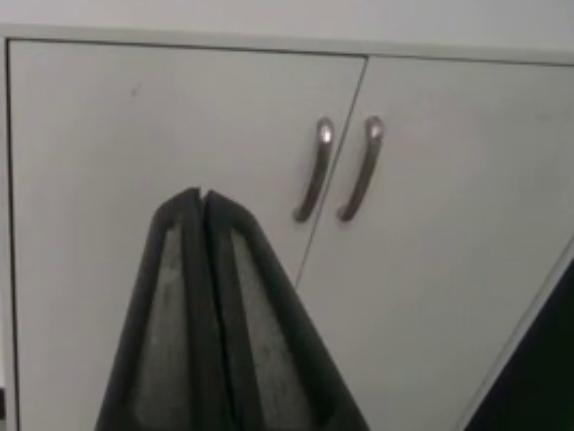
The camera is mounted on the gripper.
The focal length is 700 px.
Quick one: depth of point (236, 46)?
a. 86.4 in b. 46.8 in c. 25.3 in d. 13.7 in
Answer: d.
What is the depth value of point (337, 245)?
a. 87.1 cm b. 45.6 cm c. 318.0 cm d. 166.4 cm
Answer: b.
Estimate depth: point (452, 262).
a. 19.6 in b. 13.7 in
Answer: a.
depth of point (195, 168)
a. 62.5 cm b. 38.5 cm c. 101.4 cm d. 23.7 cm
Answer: b.
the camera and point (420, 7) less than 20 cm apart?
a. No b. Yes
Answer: a.
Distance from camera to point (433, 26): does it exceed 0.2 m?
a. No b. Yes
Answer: b.
